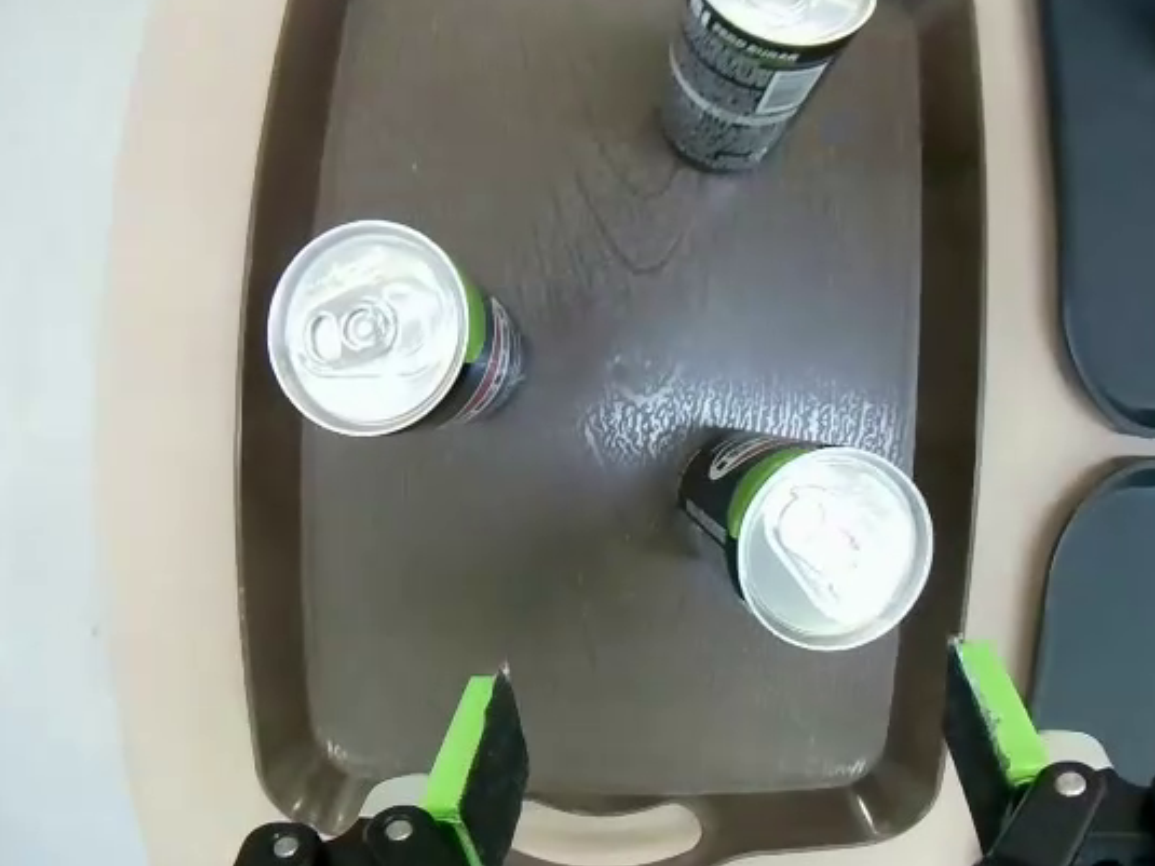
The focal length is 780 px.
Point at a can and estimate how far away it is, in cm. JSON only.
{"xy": [838, 543], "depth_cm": 19.2}
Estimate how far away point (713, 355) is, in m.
0.303
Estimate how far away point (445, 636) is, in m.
0.301
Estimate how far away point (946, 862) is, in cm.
33.2
